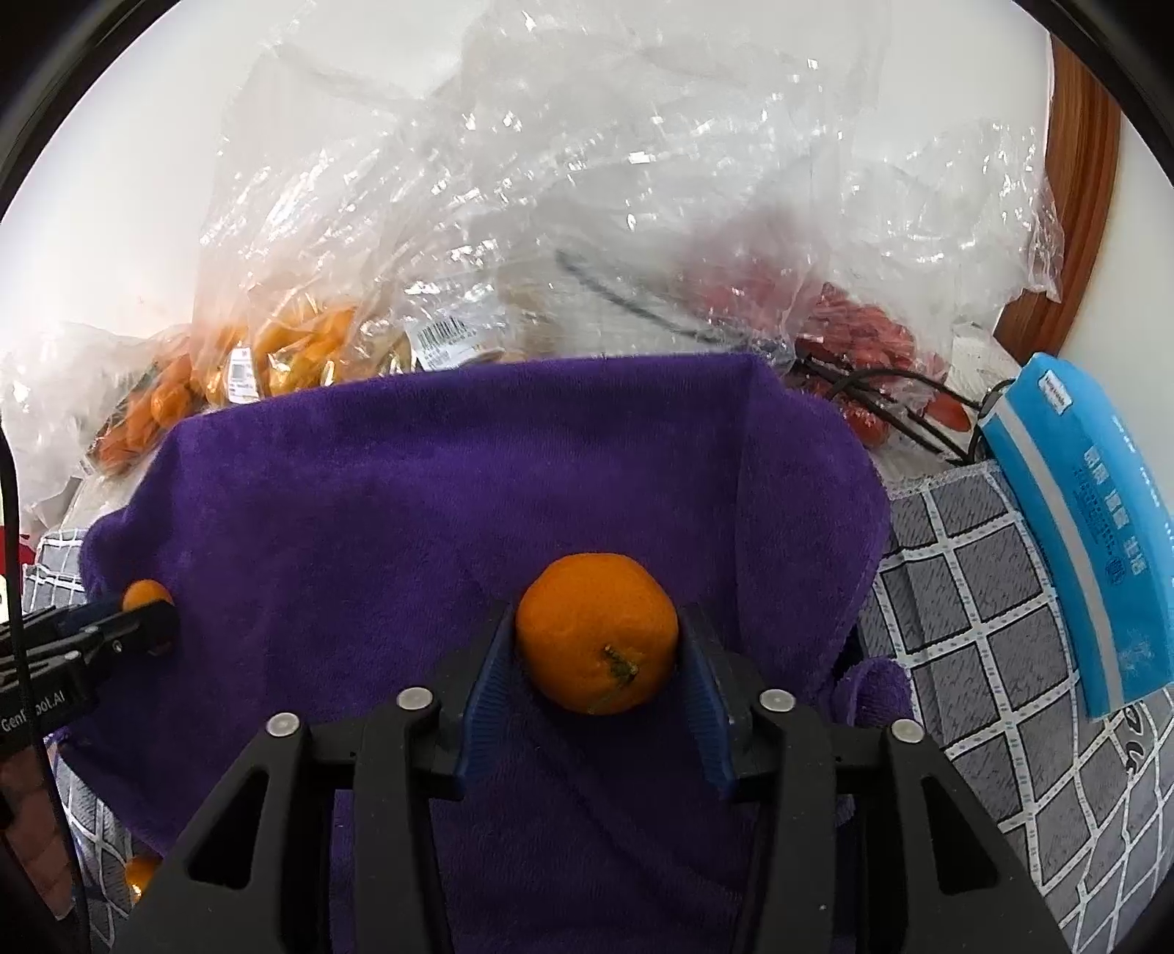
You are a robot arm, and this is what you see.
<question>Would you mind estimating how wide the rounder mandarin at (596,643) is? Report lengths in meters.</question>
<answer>0.037 meters</answer>
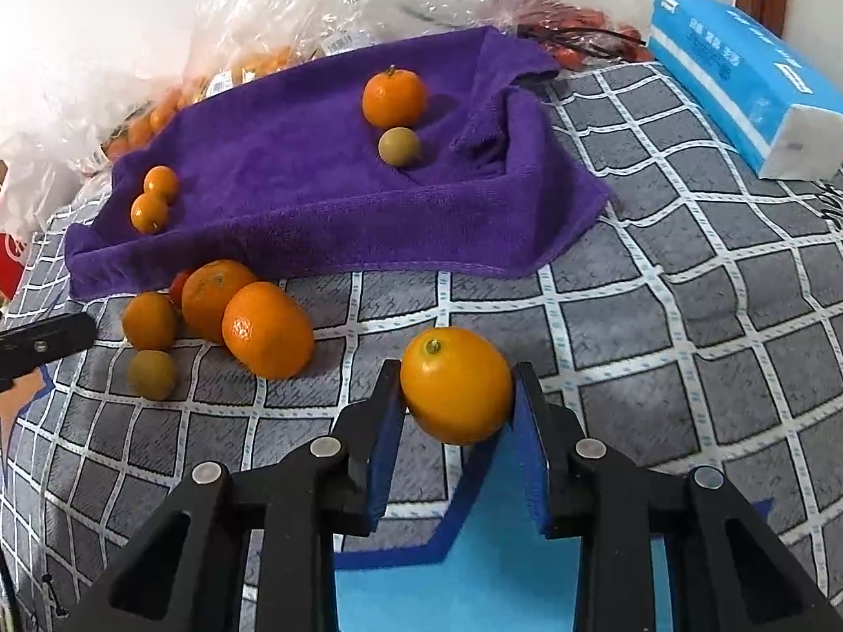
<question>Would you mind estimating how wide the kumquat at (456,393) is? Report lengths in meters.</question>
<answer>0.030 meters</answer>
